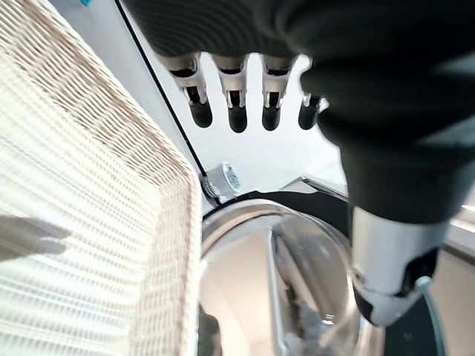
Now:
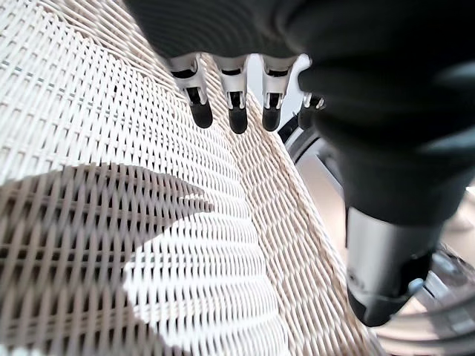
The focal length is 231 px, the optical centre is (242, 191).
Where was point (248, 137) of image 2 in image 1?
[175, 208]
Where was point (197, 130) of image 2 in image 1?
[129, 194]
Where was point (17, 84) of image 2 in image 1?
out of view
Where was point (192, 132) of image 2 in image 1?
[124, 194]
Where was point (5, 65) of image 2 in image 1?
out of view
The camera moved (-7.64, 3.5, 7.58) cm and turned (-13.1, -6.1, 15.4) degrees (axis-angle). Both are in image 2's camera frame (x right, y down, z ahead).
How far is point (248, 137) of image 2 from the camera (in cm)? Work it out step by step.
Match in image 1: (175, 208)
Lens distortion: small
With the camera's turn undone = (175, 208) rotated by (13.1, 6.1, -15.4) degrees = (200, 169)
Parallax in x = 200 − 248 = -48 px
Pixels from centre = 200 − 242 = -42 px
Depth = (focal length × move right − pixels from centre × move ahead) ÷ parallax = (231 × (-7.64) − (-42) × 7.58) ÷ (-48) = (-1764.84 − (-318.36)) ÷ (-48) = -1446.48 ÷ (-48) = 30.1 cm
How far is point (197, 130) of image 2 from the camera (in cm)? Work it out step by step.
Match in image 1: (129, 194)
Lens distortion: small
With the camera's turn undone = (129, 194) rotated by (13.1, 6.1, -15.4) degrees = (155, 168)
Parallax in x = 155 − 197 = -42 px
Pixels from centre = 155 − 242 = -87 px
Depth = (focal length × move right − pixels from centre × move ahead) ÷ parallax = (231 × (-7.64) − (-87) × 7.58) ÷ (-42) = (-1764.84 − (-659.46)) ÷ (-42) = -1105.38 ÷ (-42) = 26.3 cm
